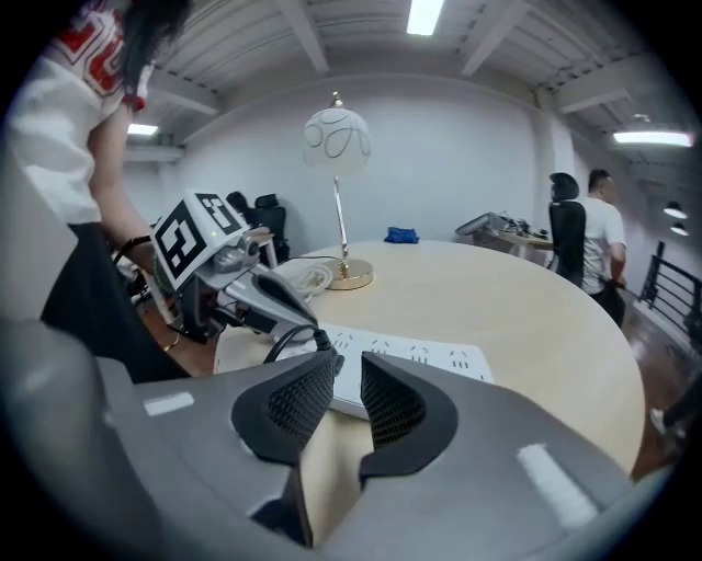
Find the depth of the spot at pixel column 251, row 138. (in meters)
1.51
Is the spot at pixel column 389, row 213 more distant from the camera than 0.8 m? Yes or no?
Yes
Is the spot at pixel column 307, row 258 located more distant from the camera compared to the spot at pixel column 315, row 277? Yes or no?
Yes
